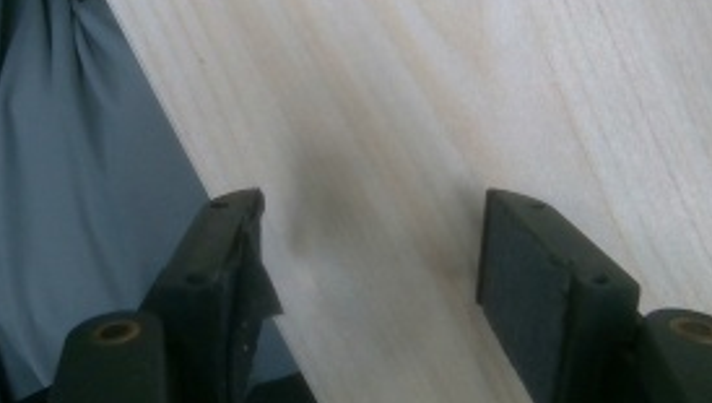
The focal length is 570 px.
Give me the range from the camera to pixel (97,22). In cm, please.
18.1 cm
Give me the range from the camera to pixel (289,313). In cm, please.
12.5 cm
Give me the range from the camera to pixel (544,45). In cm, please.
11.1 cm
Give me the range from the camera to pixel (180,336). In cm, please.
6.8 cm
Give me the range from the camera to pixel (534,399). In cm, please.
7.9 cm
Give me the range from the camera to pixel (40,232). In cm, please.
17.0 cm
